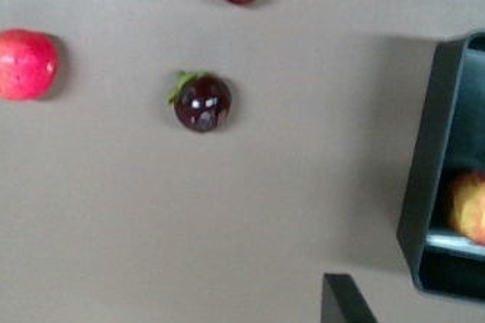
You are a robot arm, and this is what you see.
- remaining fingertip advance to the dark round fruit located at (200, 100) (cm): 40.3
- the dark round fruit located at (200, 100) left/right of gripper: right
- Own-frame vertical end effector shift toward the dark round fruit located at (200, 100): up
